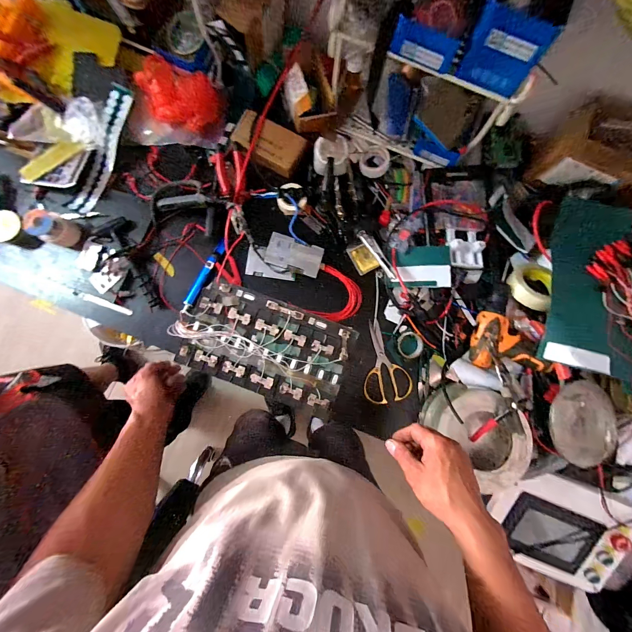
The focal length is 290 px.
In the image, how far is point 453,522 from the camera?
346mm

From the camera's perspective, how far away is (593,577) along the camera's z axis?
2.242 feet

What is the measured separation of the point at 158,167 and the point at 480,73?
0.66 metres

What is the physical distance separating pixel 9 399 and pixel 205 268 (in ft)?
1.26

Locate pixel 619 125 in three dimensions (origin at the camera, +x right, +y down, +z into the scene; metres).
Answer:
(0.570, -0.357, 0.553)

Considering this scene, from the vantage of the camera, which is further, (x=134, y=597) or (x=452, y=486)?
(x=452, y=486)

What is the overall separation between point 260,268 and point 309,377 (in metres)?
0.27

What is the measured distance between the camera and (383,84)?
0.64 m

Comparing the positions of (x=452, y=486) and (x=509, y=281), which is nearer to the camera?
(x=452, y=486)

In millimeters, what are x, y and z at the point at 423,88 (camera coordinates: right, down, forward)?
(233, -493, 638)

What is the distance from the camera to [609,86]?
543 mm

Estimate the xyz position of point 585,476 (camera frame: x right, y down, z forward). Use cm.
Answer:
(64.5, 38.4, 70.4)

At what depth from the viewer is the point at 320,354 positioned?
1.832 feet

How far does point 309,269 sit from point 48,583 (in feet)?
1.87

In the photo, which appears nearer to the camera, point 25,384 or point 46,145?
point 25,384

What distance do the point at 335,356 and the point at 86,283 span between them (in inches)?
22.27

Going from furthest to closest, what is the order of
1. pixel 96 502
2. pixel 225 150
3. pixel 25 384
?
pixel 225 150 > pixel 25 384 > pixel 96 502

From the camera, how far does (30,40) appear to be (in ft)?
2.01

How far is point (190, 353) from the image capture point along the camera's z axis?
0.55 metres

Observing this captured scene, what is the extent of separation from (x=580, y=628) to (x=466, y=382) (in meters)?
0.92

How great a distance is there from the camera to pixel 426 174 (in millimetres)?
645

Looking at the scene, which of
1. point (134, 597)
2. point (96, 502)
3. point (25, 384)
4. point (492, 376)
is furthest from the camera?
point (492, 376)

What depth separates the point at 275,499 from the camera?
32.8 centimetres
